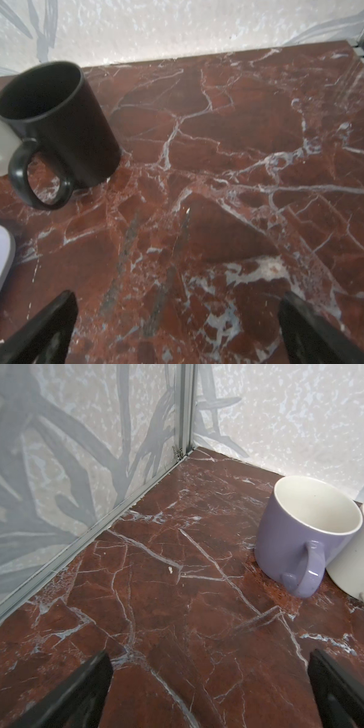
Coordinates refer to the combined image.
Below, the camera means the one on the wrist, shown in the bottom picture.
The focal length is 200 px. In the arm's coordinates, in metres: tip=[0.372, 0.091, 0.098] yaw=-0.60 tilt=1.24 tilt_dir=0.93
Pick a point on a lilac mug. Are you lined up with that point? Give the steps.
Lilac mug: pixel (298, 534)
Spot straight below the gripper: (193, 701)
Error right in the picture ≈ 0.083 m
Error up in the picture ≈ 0.104 m
Picture right, in the arm's axes = (cos(yaw), sin(yaw)) = (cos(-0.60), sin(-0.60)) = (0.825, -0.565)
Picture up, in the arm's axes = (-sin(yaw), cos(yaw)) = (0.565, 0.825)
Move = error right · picture right + error up · picture up = 0.083 · (0.825, -0.565) + 0.104 · (0.565, 0.825) = (0.127, 0.039) m
Target = tip + move = (0.372, 0.091) + (0.127, 0.039) = (0.499, 0.130) m
Length of the move = √(0.127² + 0.039²) = 0.133 m
Lined up (within 0.02 m)? 0.133 ≥ 0.02, so no
